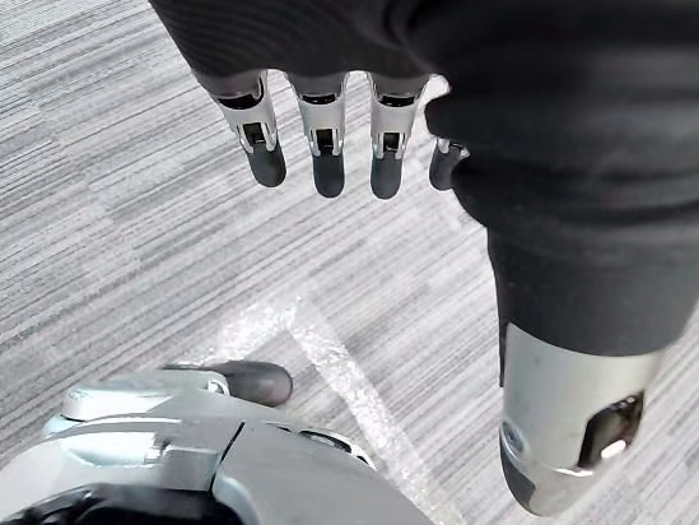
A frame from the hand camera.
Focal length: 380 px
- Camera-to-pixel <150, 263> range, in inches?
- about 22.4 in
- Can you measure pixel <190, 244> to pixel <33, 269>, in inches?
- about 8.0 in
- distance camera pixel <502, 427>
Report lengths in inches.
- about 3.7 in
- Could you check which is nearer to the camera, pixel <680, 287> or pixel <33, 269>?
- pixel <680, 287>
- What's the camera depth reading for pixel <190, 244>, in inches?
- about 23.0 in
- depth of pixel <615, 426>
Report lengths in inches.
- about 2.9 in
